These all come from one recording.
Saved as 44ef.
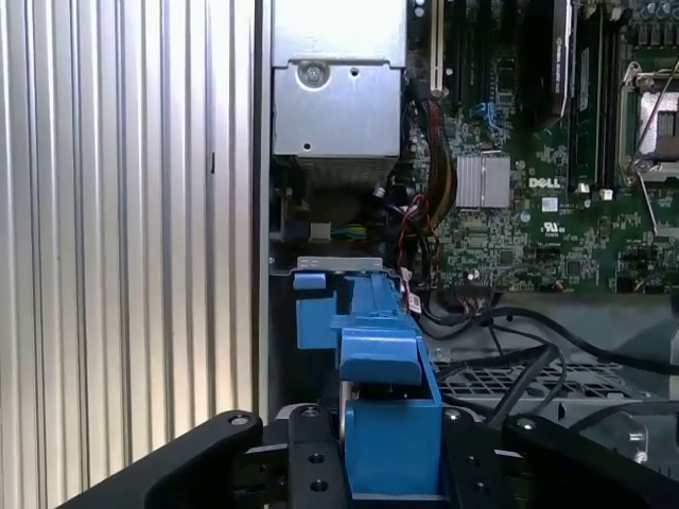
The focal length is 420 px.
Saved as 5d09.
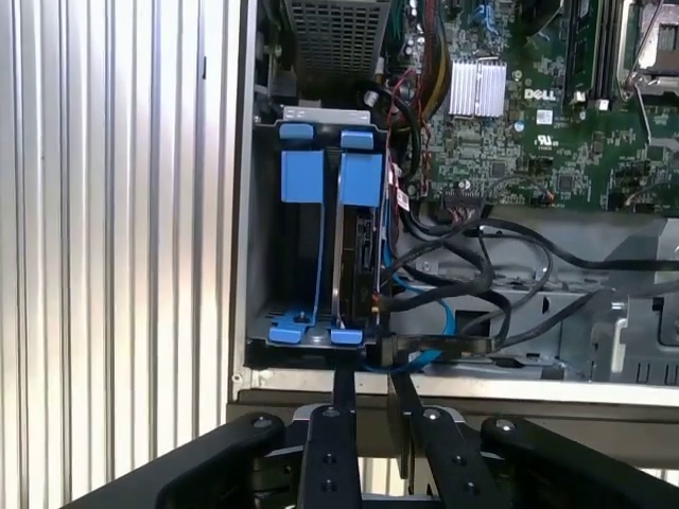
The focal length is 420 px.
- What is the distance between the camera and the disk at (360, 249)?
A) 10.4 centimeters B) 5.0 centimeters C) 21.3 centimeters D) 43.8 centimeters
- C
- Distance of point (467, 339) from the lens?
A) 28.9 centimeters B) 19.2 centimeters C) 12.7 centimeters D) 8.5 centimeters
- B
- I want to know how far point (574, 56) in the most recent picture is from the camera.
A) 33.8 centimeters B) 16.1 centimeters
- A
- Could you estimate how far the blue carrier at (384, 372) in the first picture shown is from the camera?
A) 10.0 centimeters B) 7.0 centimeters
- A
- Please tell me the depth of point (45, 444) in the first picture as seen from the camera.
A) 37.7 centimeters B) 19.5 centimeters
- A
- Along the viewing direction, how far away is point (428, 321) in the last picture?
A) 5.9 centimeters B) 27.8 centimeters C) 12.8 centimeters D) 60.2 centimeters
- B
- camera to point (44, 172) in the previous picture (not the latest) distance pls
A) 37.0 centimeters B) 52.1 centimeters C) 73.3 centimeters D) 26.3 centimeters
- A
